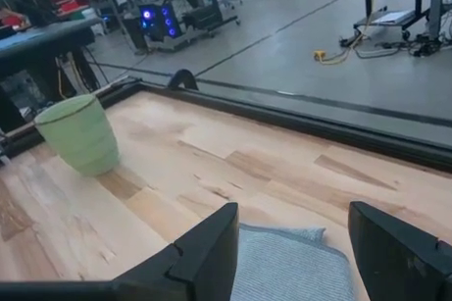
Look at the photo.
the grey cloth at 292,288 depth from viewpoint: 10 inches.
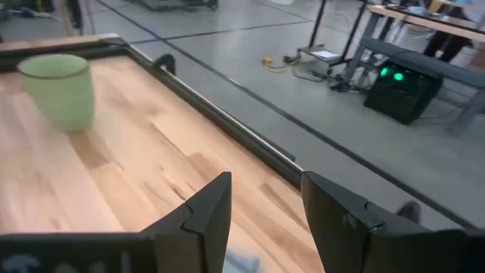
the green mug at 56,79 depth from viewpoint: 13 inches.
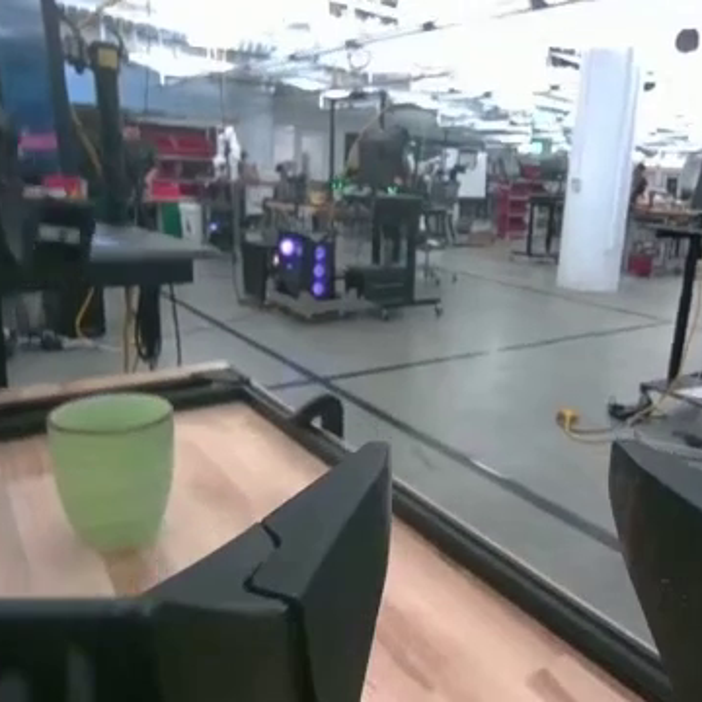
the green mug at 112,431 depth from viewpoint: 18 inches.
